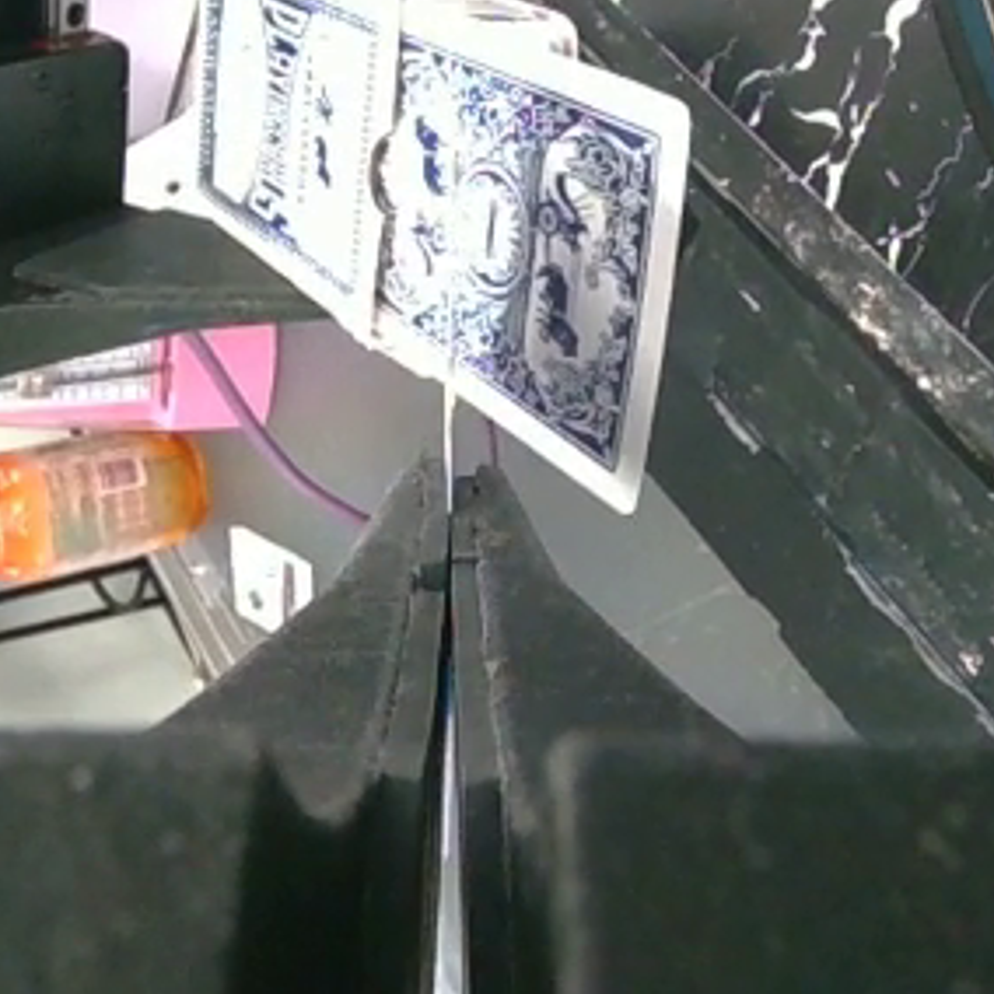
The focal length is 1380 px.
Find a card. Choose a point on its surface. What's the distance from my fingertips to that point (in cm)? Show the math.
Where the fingertips would meet: at (453, 497), depth ≈ 14.9 cm
Card: at (530, 176), depth ≈ 21.5 cm
Forward = object depth - fingertip depth = 21.5 - 14.9 = 6.6 cm
Right of the fingertips ≈ 1.1 cm
Down from the fingertips ≈ -4.1 cm
Distance = √(forward² + right² + down²) = √(6.6² + 1.1² + (-4.1)²) = 7.8 cm
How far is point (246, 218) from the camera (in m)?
0.299
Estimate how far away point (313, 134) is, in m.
0.268
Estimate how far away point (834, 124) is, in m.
0.509
